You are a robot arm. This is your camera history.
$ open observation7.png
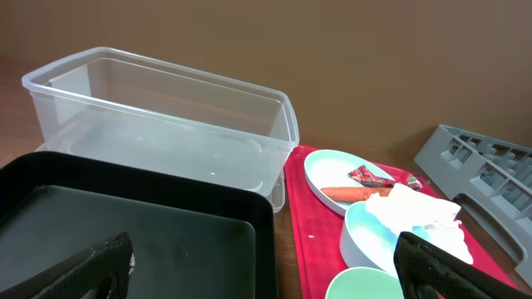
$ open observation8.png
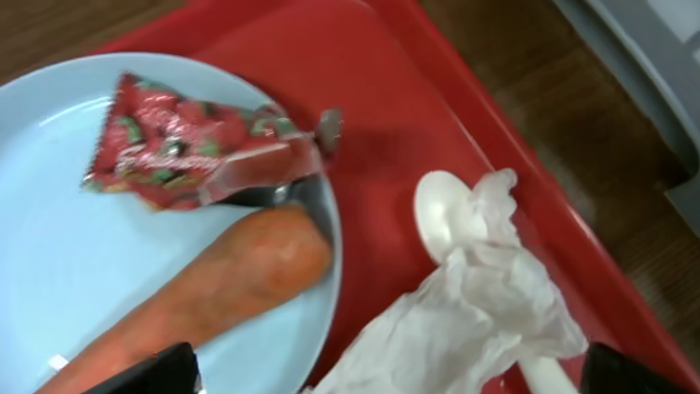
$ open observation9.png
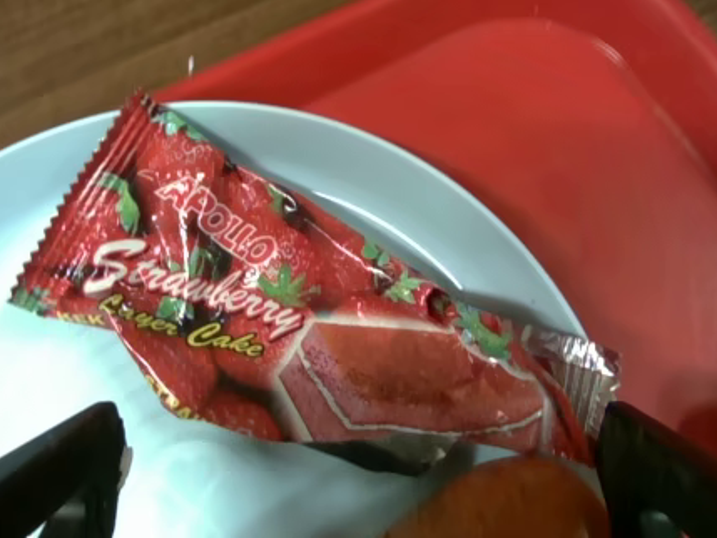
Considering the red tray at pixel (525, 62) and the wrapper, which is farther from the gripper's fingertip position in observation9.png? the red tray
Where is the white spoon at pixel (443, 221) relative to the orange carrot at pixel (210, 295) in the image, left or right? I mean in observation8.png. right
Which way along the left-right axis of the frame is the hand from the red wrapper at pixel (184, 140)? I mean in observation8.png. right
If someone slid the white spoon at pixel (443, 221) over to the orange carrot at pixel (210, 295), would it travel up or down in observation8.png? down
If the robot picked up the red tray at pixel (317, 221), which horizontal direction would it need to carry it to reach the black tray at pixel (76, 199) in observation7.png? left
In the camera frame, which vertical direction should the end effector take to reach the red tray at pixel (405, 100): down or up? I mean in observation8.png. up
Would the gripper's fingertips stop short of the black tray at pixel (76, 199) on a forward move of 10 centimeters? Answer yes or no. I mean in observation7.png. yes
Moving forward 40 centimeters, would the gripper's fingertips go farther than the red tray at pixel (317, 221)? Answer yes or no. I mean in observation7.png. yes
